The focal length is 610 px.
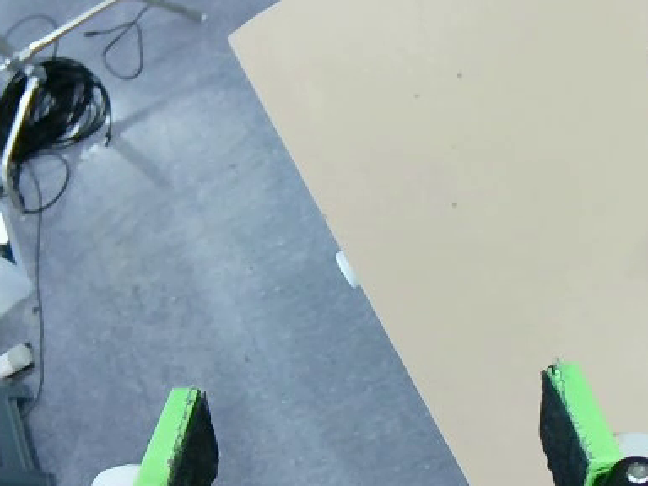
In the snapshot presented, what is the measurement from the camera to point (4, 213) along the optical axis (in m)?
1.621

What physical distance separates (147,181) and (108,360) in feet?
1.529

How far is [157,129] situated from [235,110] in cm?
22.8

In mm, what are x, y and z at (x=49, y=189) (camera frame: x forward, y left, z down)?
(1637, 788, -148)

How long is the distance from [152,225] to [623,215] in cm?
130.1

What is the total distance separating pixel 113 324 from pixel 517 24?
4.171 feet

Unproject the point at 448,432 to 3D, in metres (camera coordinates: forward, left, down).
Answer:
(0.337, -0.071, 0.110)

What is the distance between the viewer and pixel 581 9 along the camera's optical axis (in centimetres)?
39.4

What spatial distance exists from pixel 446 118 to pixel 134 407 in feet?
3.894

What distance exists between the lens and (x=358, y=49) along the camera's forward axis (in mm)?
431

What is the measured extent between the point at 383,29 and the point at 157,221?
1159 mm

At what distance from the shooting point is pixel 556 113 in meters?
0.377

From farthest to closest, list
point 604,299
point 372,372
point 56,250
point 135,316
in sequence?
point 56,250 → point 135,316 → point 372,372 → point 604,299

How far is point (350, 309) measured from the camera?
1.285 meters

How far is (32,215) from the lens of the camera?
1.624 m

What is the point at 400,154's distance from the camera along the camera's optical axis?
0.397m

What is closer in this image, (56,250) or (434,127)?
(434,127)

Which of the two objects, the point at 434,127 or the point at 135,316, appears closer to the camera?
the point at 434,127

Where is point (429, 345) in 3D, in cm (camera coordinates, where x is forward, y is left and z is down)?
(35.5, -6.2, 6.1)

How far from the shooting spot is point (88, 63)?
175.5cm

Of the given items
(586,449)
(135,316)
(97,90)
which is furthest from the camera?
(97,90)

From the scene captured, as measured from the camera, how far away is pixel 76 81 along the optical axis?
5.636 ft

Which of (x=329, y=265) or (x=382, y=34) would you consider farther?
(x=329, y=265)
